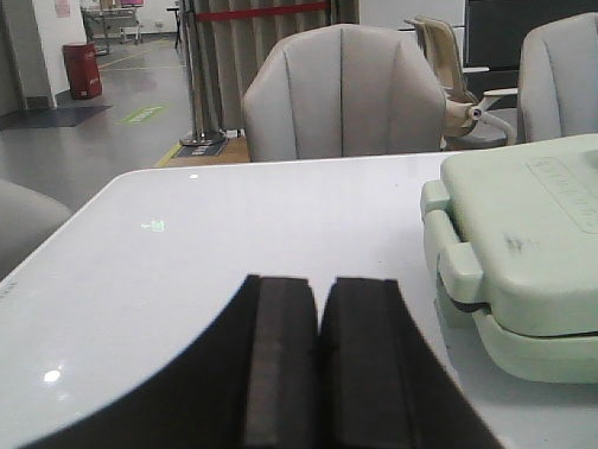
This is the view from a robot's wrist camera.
The distance from the camera to point (237, 374) is 8.2 centimeters.
Checking point (18, 353) against point (527, 293), the one with less depth is point (527, 293).
As the crow flies, point (18, 353) to point (409, 318) is 47.4 centimeters.
In camera coordinates, point (562, 242) has a depth of 37.6 centimeters.
Comparing how far point (409, 318) and point (151, 241) are from the camera, the nearer is point (409, 318).
The 3D distance between point (151, 241) and point (527, 293) comes to 45.9 centimeters.
